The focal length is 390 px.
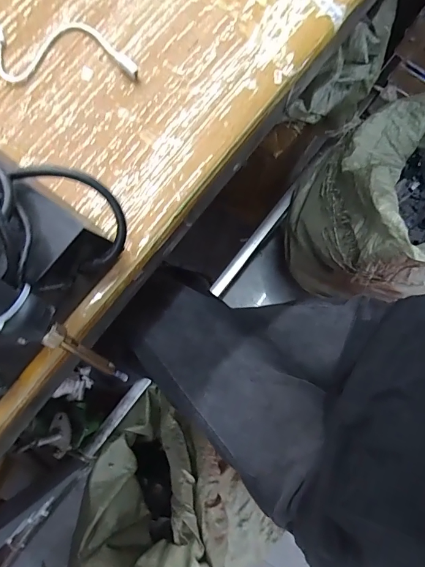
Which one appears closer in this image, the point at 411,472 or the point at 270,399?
the point at 411,472

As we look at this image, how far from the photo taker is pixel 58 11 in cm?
30.5

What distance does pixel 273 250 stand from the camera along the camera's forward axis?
43.79 inches

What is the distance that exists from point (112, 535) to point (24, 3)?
0.852 m

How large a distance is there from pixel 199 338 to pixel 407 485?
0.851 ft

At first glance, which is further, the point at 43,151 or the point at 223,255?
the point at 223,255

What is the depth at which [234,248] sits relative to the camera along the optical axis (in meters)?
1.112

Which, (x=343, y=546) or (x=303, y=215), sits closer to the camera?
(x=343, y=546)

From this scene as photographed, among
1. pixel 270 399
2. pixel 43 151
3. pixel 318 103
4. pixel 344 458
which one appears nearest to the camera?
pixel 43 151

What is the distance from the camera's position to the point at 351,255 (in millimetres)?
703

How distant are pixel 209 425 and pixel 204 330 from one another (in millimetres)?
113

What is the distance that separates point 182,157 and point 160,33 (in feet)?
0.329

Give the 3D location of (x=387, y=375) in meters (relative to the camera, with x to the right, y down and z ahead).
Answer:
(0.187, 0.098, 0.408)

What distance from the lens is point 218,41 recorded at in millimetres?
300

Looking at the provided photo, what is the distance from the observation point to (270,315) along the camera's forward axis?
525 mm

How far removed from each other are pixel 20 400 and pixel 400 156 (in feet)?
2.416

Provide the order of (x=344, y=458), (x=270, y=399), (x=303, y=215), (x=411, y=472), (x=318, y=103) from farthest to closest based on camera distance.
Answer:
(x=303, y=215)
(x=318, y=103)
(x=270, y=399)
(x=344, y=458)
(x=411, y=472)

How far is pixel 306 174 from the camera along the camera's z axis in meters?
0.878

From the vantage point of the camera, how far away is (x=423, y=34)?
817mm

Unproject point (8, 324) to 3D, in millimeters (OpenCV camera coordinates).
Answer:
(-97, 20, 185)

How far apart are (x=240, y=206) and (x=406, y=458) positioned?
32.30 inches

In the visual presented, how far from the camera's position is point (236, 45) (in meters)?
0.301

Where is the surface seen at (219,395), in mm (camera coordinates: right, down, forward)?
(8, 133, 451)
